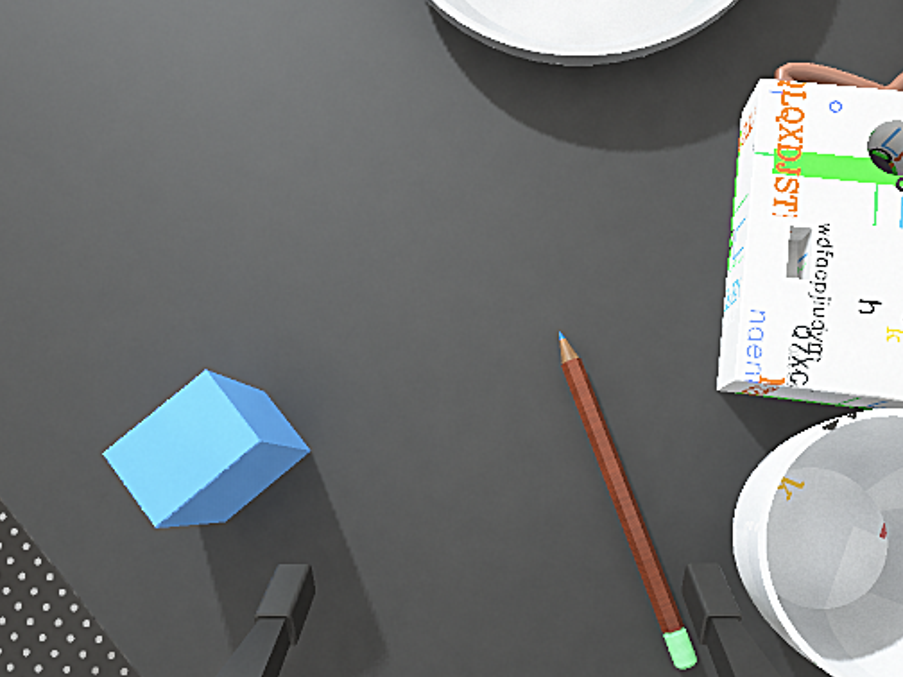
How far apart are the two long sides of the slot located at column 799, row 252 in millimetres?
7

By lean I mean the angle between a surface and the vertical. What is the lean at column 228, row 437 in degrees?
90

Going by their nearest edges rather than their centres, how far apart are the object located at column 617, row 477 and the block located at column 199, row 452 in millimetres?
89

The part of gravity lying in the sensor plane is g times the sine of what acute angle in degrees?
16

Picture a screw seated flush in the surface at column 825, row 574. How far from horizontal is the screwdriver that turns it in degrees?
90

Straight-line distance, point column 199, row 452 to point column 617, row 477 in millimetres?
123

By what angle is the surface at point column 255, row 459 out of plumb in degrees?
1

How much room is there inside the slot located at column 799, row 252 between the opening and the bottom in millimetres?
10

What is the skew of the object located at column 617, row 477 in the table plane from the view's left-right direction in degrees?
71

